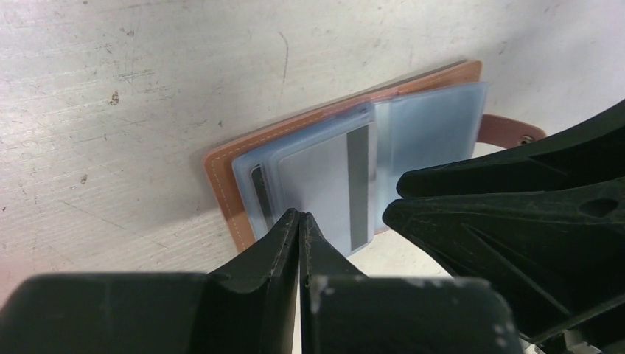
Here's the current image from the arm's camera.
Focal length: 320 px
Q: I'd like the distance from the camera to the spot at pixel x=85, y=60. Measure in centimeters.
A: 10cm
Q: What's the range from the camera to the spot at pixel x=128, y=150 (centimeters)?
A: 12cm
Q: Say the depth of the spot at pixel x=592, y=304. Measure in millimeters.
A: 110mm
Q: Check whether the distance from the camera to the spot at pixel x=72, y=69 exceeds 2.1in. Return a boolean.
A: True
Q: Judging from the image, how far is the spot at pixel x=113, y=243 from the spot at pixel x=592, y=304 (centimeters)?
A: 19cm
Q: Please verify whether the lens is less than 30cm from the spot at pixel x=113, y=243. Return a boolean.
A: True
